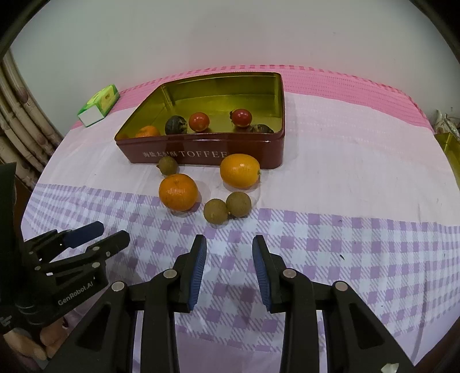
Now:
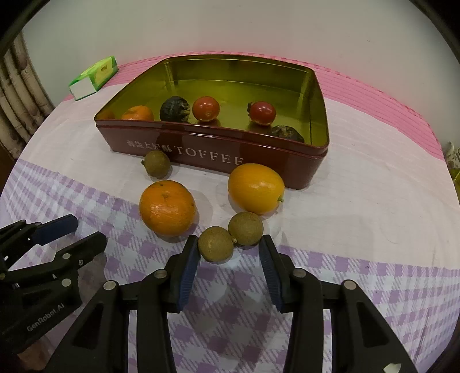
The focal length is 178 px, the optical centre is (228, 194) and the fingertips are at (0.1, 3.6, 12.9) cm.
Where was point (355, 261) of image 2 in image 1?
[326, 216]
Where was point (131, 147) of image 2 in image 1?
[146, 157]
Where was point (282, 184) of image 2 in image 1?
[258, 164]
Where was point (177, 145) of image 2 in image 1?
[180, 150]
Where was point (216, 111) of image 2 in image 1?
[207, 122]
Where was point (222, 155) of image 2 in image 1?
[212, 152]
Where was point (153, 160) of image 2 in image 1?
[164, 163]
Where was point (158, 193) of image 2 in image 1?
[171, 181]
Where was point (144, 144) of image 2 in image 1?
[156, 153]
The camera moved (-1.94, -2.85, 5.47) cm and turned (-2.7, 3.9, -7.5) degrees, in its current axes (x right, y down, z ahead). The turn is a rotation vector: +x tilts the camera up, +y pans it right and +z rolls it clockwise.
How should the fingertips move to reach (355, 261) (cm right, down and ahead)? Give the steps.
Match in image 1: (326, 216)
Lens distortion: too large to triangulate
Depth ≈ 11.1 cm
Right of the camera ≈ 10.5 cm
Down from the camera ≈ 5.5 cm
From the fingertips = (right, down, depth) − fingertips = (10.5, 5.5, 11.1) − (0.1, 3.6, 12.9) = (10.4, 1.9, -1.8) cm
Would the fingertips close on that exact spot? no
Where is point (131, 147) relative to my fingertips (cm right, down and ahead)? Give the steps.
Match in image 1: (146, 157)
Lens distortion: large, but it has little effect on this depth
Without the rotation = (146, 157) rotated by (2.7, -3.9, 7.5) degrees = (136, 135)
Parallax in y = 135 − 147 = -12 px
Pixels from centre = 135 − 194 = -59 px
Depth = (focal length × move down − pixels from centre × move ahead) / parallax = (178 × (-2.85) − (-59) × 5.47) / (-12) = (-507.3 − (-322.73)) / (-12) = -184.57 / (-12) = 15.4 cm
Right of the camera ≈ -9.7 cm
Down from the camera ≈ -4.7 cm
From the fingertips = (right, down, depth) − fingertips = (-9.7, -4.7, 15.4) − (0.1, 3.6, 12.9) = (-9.8, -8.3, 2.5) cm
Would the fingertips close on that exact spot? no
